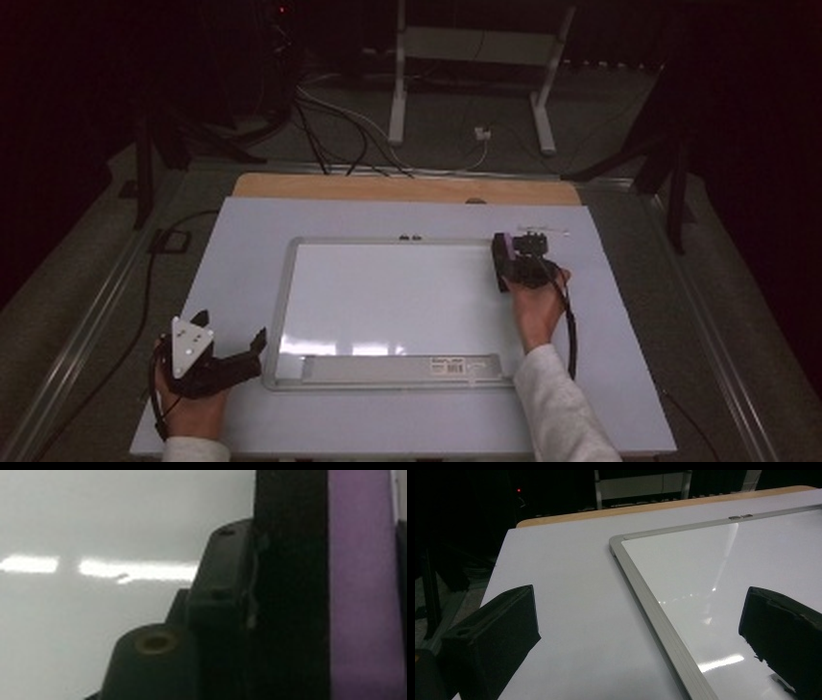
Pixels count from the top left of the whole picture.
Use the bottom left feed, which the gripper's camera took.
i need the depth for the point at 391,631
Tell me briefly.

The camera depth at the point at 391,631 is 0.085 m.

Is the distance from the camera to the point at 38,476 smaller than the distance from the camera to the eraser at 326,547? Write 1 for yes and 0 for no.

0

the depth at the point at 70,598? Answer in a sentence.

The picture puts the point at 70,598 at a depth of 0.162 m.

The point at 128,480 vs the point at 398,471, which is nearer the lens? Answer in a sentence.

Checking the point at 128,480 against the point at 398,471, the one with less depth is the point at 398,471.

